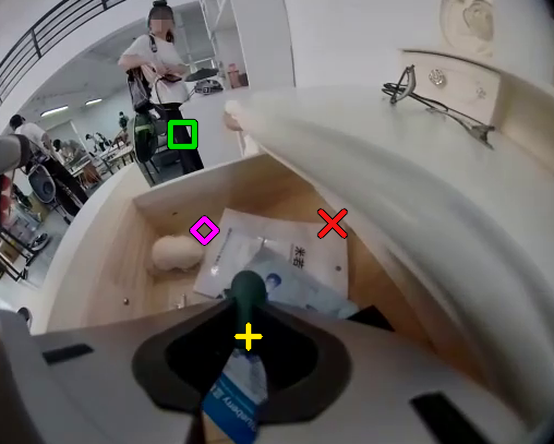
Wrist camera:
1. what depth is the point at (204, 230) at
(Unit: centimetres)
20.0 centimetres
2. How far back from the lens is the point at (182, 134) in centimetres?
98.1 centimetres
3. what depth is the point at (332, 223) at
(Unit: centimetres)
20.1 centimetres
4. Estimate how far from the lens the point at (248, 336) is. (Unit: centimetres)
9.3 centimetres
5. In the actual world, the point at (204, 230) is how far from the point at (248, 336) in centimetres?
14.6 centimetres
